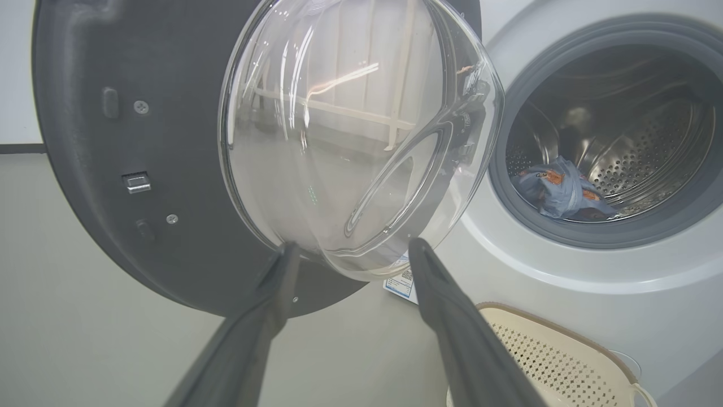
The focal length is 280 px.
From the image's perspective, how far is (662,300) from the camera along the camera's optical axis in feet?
1.388

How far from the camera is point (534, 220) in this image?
0.500 metres

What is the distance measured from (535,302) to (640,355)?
19.1 centimetres

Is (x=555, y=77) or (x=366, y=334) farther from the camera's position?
(x=366, y=334)

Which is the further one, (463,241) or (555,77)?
(463,241)

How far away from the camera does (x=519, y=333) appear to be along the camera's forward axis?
56.9 centimetres

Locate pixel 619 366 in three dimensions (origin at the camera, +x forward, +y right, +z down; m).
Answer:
(0.477, 0.463, 0.270)

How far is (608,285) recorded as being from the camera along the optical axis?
0.467 meters

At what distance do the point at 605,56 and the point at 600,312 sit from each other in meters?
0.424

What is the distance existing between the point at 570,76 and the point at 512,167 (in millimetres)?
154

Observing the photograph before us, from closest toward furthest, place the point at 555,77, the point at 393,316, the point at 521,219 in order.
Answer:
the point at 555,77 → the point at 521,219 → the point at 393,316

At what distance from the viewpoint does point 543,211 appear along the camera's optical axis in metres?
0.485

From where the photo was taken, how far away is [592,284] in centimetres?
47.9

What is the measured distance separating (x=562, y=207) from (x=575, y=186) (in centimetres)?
4.8

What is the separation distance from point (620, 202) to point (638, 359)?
292 millimetres

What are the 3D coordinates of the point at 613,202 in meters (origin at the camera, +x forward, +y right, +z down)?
(0.474, 0.442, -0.028)

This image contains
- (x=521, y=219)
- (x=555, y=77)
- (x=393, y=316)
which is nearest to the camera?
(x=555, y=77)

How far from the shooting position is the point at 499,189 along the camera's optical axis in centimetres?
51.0

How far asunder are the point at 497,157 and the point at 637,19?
243 millimetres

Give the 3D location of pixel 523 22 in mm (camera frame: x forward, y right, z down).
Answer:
(383, 229, -281)

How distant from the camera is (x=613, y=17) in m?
0.335

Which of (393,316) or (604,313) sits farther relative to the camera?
(393,316)

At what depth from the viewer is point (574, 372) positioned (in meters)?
0.531
